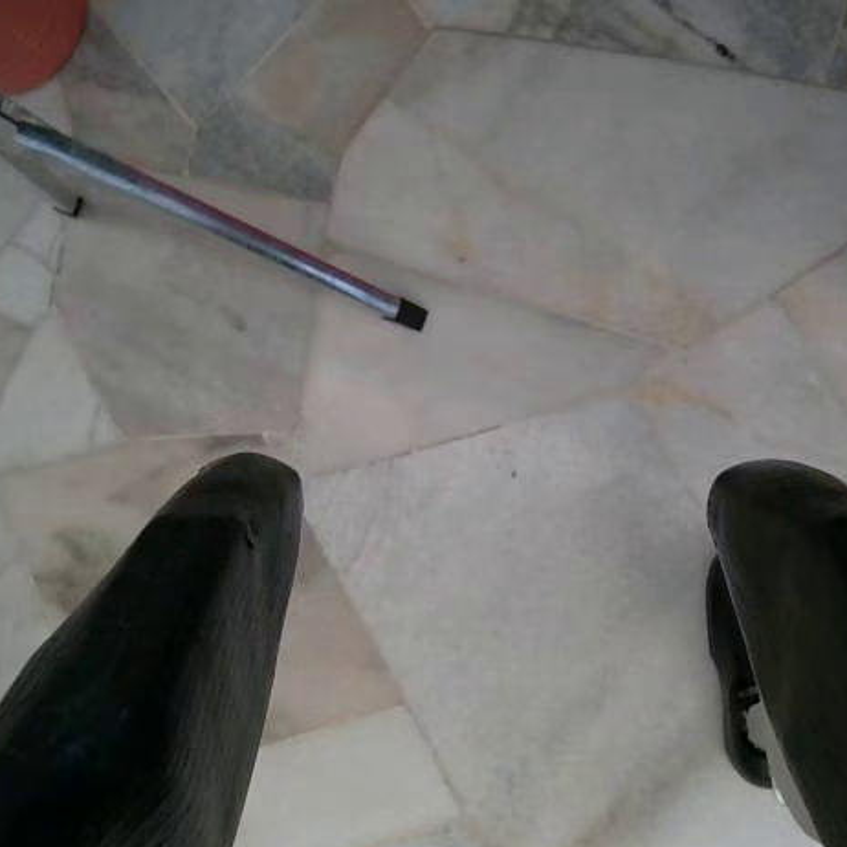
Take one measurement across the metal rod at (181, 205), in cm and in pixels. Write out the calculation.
Real size ~ 33.8 cm
Edge pixels: (17, 128), (425, 320)
Size in pixels = sqrt((425 - 17)**2 + (320 - 128)**2) = 451 px
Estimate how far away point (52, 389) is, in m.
0.769
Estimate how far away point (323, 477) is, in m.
0.694
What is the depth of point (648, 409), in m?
0.639
